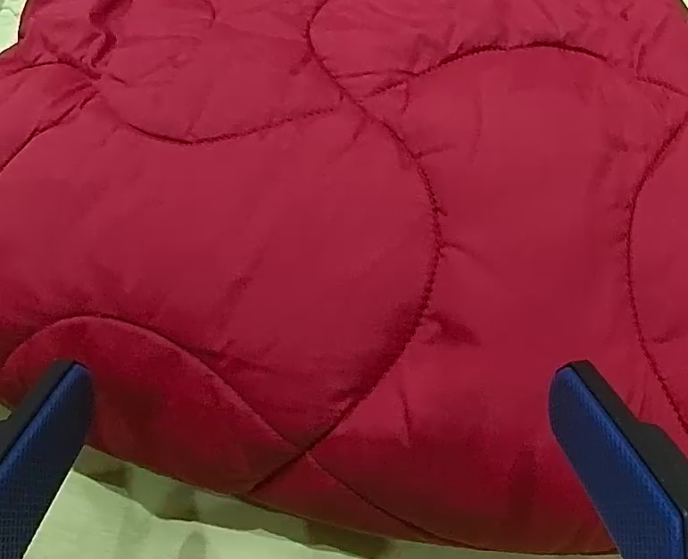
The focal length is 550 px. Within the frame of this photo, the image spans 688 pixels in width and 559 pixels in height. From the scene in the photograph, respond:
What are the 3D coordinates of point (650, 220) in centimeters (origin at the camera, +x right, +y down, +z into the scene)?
(9.9, -1.6, 15.6)

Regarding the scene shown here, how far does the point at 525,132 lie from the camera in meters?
0.175

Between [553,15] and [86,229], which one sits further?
[553,15]

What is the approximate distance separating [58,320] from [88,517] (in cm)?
10.2

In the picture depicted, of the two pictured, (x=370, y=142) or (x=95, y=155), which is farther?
(x=95, y=155)

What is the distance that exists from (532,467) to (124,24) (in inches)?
12.35

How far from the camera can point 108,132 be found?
0.211m

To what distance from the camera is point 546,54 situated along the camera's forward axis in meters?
0.202

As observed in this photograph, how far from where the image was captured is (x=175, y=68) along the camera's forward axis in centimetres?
23.4

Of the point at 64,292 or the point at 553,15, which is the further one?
the point at 553,15

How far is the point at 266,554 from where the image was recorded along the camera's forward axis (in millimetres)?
195

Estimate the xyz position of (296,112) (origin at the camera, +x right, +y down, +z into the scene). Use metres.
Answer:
(-0.017, -0.061, 0.196)

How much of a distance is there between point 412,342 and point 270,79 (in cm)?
12.3

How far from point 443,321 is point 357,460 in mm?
48

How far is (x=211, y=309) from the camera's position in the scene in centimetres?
16.6

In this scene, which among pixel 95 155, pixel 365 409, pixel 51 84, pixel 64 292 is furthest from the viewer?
pixel 51 84

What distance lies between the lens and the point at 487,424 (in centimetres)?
14.3

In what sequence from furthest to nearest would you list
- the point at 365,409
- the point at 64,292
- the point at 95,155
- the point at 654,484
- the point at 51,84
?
the point at 51,84, the point at 95,155, the point at 64,292, the point at 365,409, the point at 654,484

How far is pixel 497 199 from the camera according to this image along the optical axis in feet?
0.539

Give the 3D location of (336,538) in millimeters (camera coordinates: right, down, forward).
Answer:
(-2, 99, 193)

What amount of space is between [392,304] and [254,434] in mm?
58

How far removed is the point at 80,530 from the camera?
213mm

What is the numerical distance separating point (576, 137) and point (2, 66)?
0.332m
